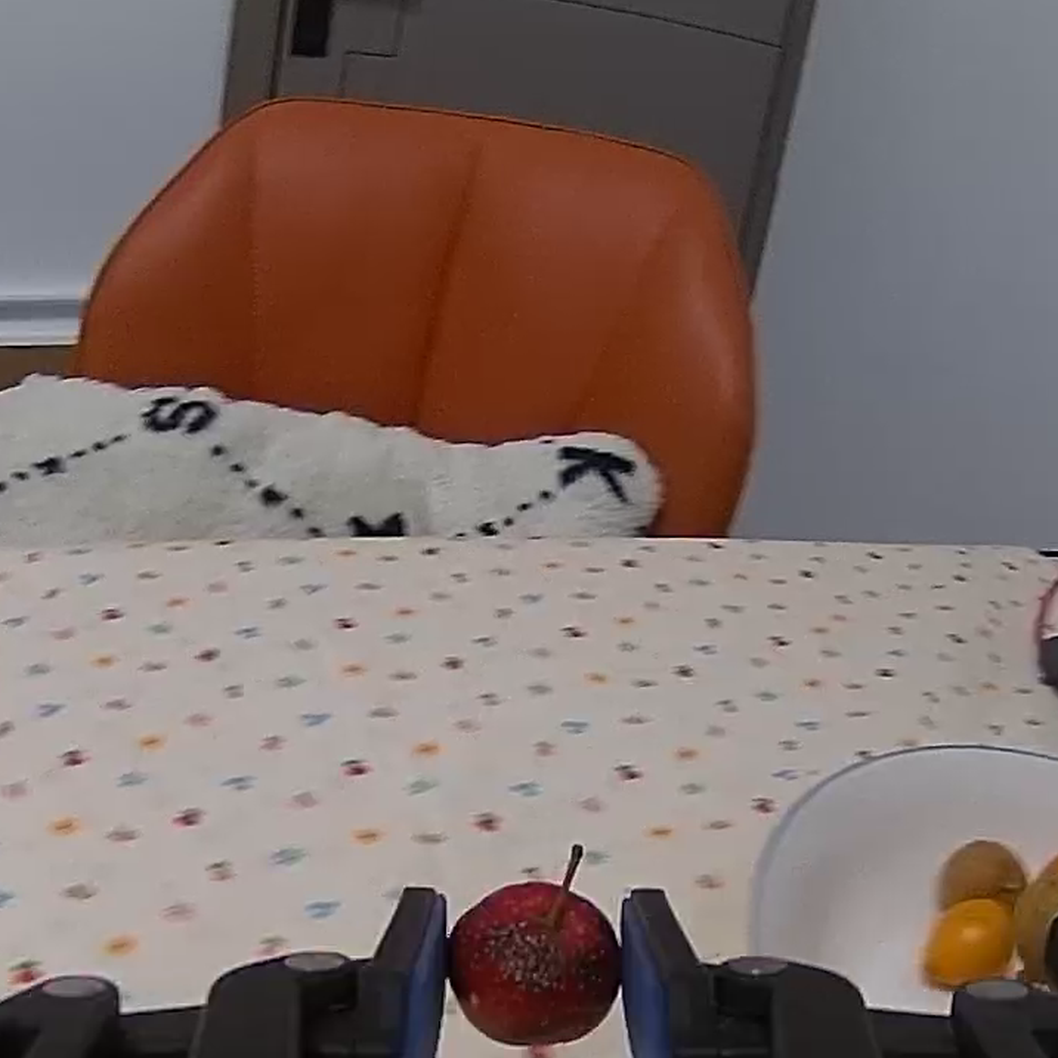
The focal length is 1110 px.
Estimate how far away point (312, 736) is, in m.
0.350
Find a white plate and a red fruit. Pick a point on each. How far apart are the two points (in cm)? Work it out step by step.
White plate: at (850, 865), depth ≈ 29.7 cm
Red fruit: at (531, 964), depth ≈ 14.2 cm
Offset across the image ≈ 8.9 cm
Depth offset = 29.7 - 14.2 = 15.5 cm
Total distance = sqrt(offset across the image^2 + depth offset^2) = sqrt(8.9^2 + 15.5^2) = 17.9 cm
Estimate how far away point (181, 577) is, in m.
0.423
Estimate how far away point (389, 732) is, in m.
0.359
